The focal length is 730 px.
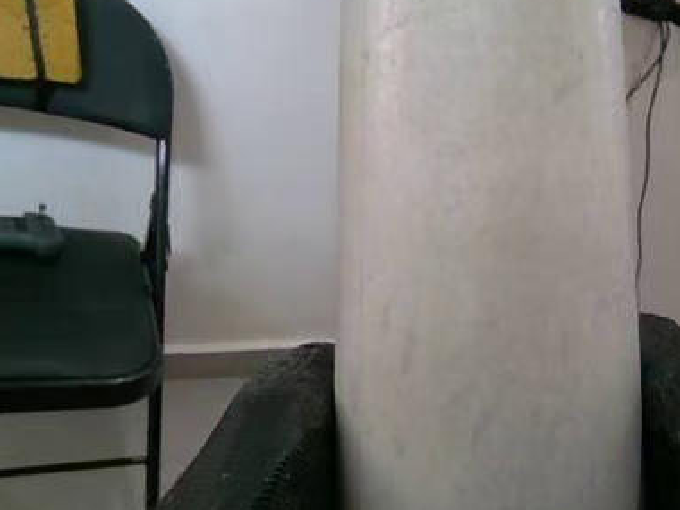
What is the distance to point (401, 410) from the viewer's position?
0.073 meters

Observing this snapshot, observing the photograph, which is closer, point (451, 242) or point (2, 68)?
point (451, 242)

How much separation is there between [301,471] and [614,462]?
0.104 feet

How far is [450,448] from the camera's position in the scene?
0.229 feet

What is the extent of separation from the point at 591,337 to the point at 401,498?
0.025m

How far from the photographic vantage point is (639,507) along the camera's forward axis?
0.072 metres

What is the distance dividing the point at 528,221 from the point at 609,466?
0.086 ft

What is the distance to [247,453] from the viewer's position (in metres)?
0.069

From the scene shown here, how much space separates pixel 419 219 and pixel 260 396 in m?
0.025

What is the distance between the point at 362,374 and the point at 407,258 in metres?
0.013

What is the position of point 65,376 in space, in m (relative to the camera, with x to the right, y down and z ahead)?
(-0.299, 0.135, 0.824)

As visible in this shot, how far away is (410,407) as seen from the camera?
7.2 cm

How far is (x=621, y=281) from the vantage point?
0.249 feet

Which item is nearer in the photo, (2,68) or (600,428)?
(600,428)

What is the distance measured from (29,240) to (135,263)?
4.85 inches

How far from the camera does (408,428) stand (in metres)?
0.072

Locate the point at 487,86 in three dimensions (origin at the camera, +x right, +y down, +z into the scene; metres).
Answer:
(0.016, -0.018, 0.076)

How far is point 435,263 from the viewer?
0.242ft

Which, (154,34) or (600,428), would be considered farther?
(154,34)

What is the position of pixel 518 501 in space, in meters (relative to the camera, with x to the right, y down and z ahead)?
(0.017, 0.024, 0.068)

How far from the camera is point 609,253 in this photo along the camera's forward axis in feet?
0.246
